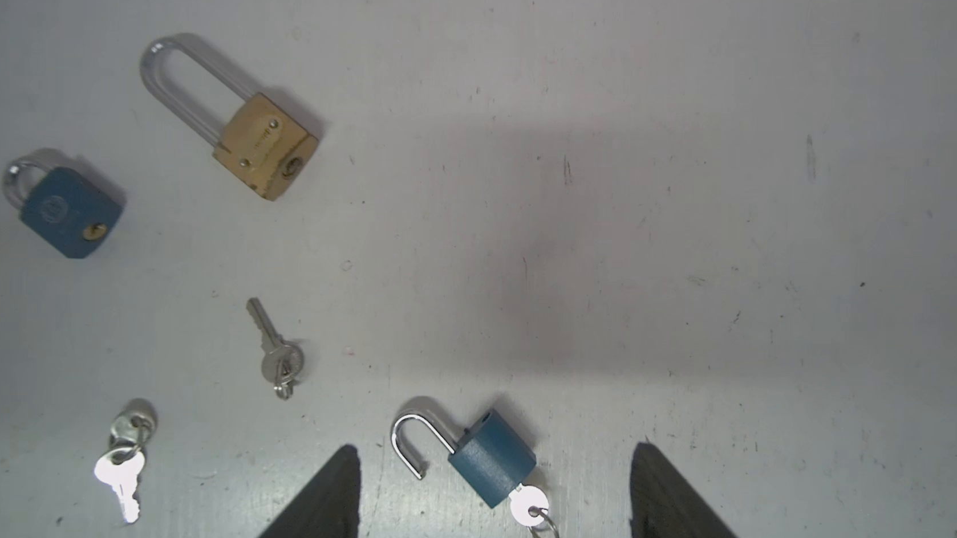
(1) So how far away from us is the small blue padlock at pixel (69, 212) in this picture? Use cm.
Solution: Approx. 14.8 centimetres.
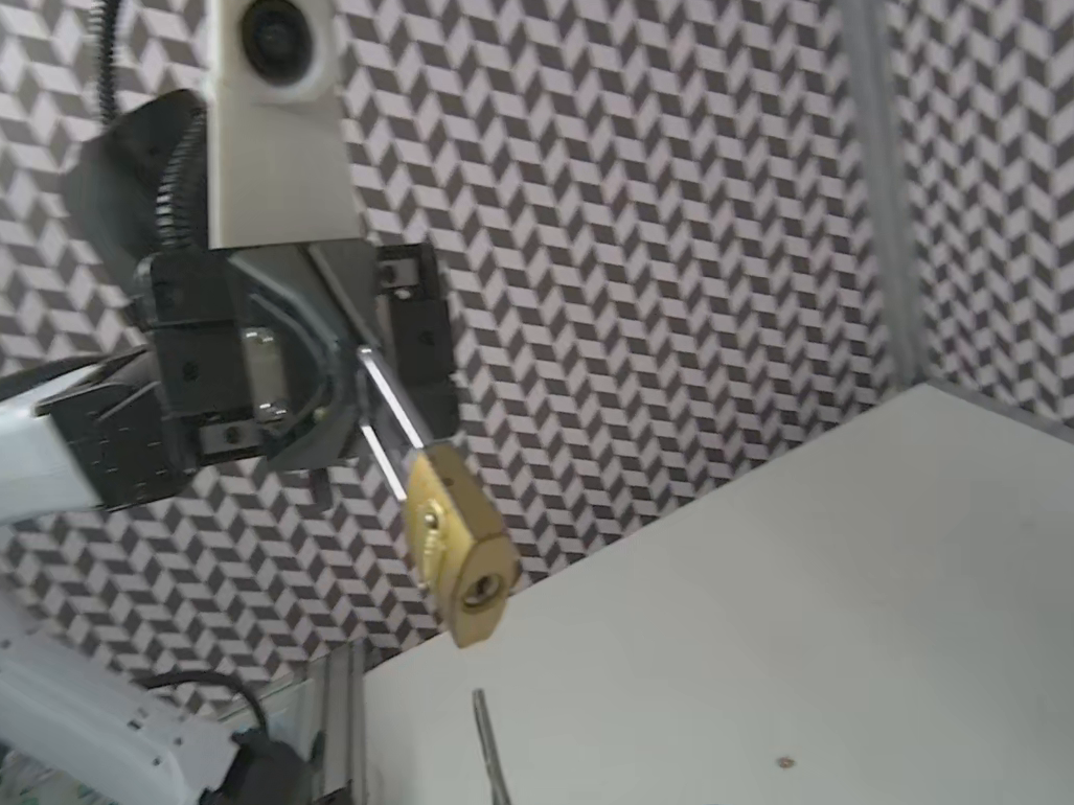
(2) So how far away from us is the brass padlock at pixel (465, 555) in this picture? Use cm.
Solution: Approx. 12.9 centimetres.
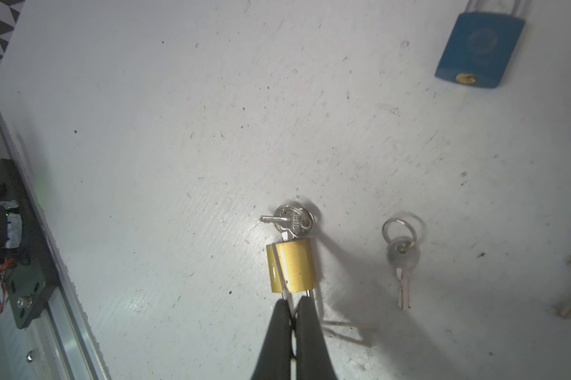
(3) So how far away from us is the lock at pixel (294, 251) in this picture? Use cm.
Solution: Approx. 12.2 centimetres.
